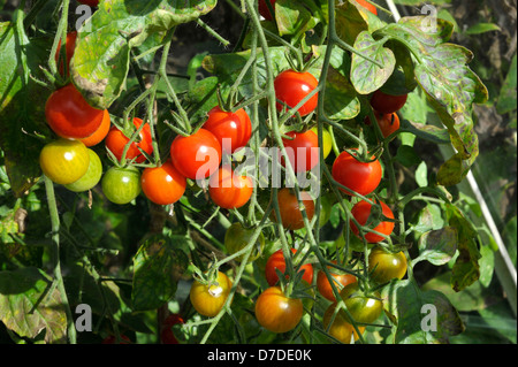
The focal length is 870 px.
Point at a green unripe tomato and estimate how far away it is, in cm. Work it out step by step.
Position in the image: (89, 175)
Opposite edges: (76, 191), (99, 158)
Apparent size = sqrt((99 - 76)**2 + (191 - 158)**2) = 40 px
Real size ~ 2.4 cm
Depth = focal length * real size / apparent size = 870 * 2.4 / 40 = 52.2 cm
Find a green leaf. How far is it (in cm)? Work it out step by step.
Position in the image: (444, 86)
Opposite edges: (419, 16), (471, 163)
Apparent size = sqrt((471 - 419)**2 + (163 - 16)**2) = 156 px
Real size ~ 9.0 cm
Depth = focal length * real size / apparent size = 870 * 9.0 / 156 = 50.2 cm
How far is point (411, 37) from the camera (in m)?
0.503
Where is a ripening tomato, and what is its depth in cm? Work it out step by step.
Position in the image: (71, 114)
Opposite edges: (48, 97), (94, 130)
Apparent size = sqrt((94 - 48)**2 + (130 - 97)**2) = 57 px
Real size ~ 3.0 cm
Depth = focal length * real size / apparent size = 870 * 3.0 / 57 = 45.8 cm
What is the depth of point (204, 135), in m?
0.474
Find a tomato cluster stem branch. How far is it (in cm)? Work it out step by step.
Position in the image: (56, 257)
Opposite edges: (46, 176), (71, 343)
Apparent size = sqrt((71 - 46)**2 + (343 - 176)**2) = 169 px
Real size ~ 10.5 cm
Depth = focal length * real size / apparent size = 870 * 10.5 / 169 = 54.1 cm
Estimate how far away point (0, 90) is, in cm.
48.6
